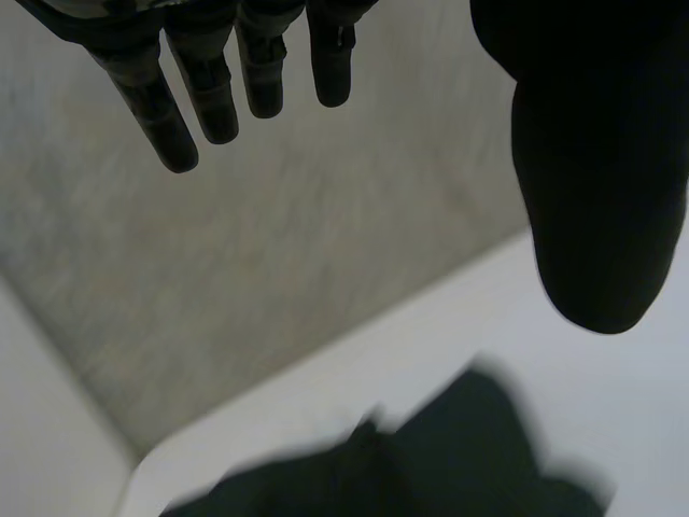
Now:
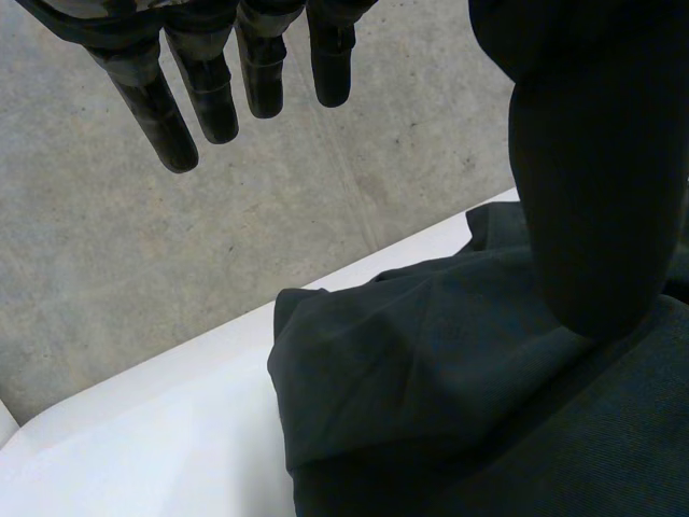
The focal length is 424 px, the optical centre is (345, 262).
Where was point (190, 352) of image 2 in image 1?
[299, 381]
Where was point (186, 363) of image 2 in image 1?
[301, 394]
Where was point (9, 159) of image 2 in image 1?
[112, 200]
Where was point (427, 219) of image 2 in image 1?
[519, 225]
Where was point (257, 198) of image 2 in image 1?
[350, 218]
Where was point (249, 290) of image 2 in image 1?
[345, 311]
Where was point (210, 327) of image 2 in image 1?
[309, 351]
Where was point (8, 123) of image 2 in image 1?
[110, 164]
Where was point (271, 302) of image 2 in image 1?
[369, 322]
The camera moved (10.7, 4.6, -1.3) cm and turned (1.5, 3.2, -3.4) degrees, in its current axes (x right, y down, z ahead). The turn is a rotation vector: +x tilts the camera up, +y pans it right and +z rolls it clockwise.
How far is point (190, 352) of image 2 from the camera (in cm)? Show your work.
In image 1: (299, 381)
Lens distortion: small
With the camera's turn undone = (299, 381) rotated by (-1.5, -3.2, 3.4) degrees = (267, 390)
Parallax in x = 267 − 190 = 77 px
Pixels from centre = 267 − 345 = -78 px
Depth = (focal length × move right − pixels from centre × move ahead) ÷ parallax = (424 × 10.7 − (-78) × (-1.3)) ÷ 77 = (4536.8 − 101.4) ÷ 77 = 4435.4 ÷ 77 = 57.6 cm
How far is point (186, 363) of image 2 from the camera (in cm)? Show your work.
In image 1: (301, 394)
Lens distortion: small
With the camera's turn undone = (301, 394) rotated by (-1.5, -3.2, 3.4) degrees = (268, 404)
Parallax in x = 268 − 186 = 82 px
Pixels from centre = 268 − 345 = -77 px
Depth = (focal length × move right − pixels from centre × move ahead) ÷ parallax = (424 × 10.7 − (-77) × (-1.3)) ÷ 82 = (4536.8 − 100.1) ÷ 82 = 4436.7 ÷ 82 = 54.1 cm
